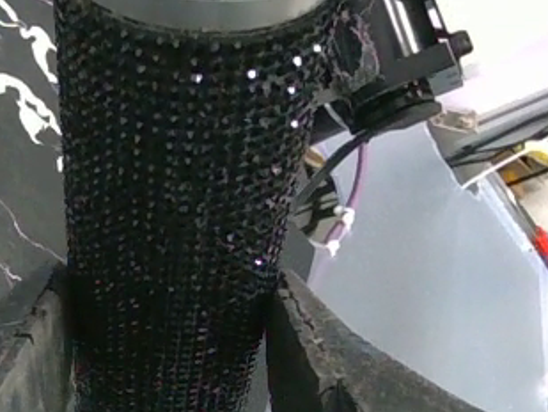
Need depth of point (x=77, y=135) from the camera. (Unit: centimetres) approx. 10.2 cm
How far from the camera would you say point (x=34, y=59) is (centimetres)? approx. 38.7 cm
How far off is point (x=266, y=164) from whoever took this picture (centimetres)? approx. 10.4 cm
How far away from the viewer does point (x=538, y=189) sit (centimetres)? approx. 324.3 cm
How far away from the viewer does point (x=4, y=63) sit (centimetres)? approx. 36.9 cm
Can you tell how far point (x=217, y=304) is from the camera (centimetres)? approx. 11.6 cm
